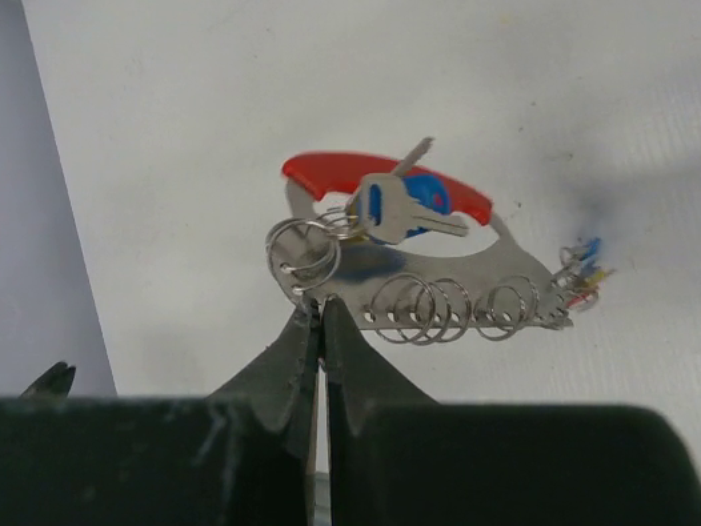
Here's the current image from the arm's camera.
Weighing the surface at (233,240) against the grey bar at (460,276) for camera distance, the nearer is the grey bar at (460,276).
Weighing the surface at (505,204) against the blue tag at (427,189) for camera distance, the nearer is the blue tag at (427,189).
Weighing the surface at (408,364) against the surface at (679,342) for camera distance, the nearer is the surface at (679,342).
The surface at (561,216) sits 32.3 centimetres from the camera.
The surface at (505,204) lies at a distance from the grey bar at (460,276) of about 16.4 centimetres.
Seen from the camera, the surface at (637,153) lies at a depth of 29.2 centimetres.
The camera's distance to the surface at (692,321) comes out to 29.2 centimetres.
